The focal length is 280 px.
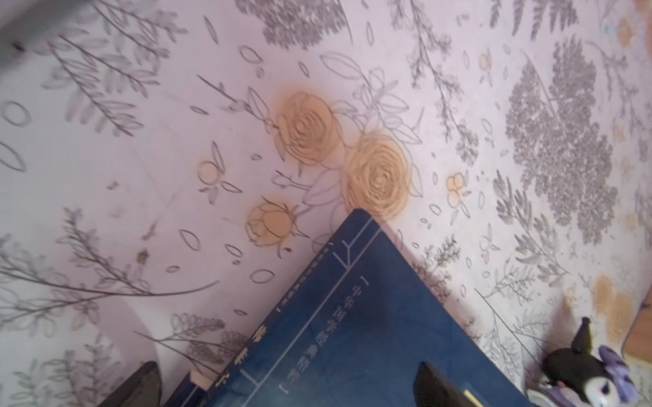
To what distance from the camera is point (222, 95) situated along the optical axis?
3.82 inches

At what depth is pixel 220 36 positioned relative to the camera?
0.317 ft

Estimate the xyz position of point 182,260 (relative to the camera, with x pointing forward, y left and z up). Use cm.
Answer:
(9.1, 5.1, -1.9)

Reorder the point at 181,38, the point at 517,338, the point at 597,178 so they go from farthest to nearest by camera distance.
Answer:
the point at 597,178 → the point at 517,338 → the point at 181,38

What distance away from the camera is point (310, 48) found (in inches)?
4.51

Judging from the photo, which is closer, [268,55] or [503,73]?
[268,55]

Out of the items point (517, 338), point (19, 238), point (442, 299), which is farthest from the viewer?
point (517, 338)

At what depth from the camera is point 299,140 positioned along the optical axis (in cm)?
11.3

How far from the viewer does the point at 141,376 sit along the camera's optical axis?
0.075 m

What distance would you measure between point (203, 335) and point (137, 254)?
0.119 feet

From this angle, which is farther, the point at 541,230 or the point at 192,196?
the point at 541,230

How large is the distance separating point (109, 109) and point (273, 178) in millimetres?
58

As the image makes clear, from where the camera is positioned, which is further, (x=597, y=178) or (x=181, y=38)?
(x=597, y=178)

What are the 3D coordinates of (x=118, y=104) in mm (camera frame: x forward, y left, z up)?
(81, 66, 29)

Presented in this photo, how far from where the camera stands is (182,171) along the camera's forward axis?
9.0 centimetres

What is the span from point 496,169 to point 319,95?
120mm

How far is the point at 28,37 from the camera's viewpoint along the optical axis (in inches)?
2.76

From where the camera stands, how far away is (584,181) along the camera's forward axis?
227 mm

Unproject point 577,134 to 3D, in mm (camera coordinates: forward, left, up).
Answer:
(219, -171, 44)

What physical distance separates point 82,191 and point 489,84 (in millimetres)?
197

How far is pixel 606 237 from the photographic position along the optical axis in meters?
0.248

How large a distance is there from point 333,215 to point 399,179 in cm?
4.0

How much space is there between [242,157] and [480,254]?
0.482 feet
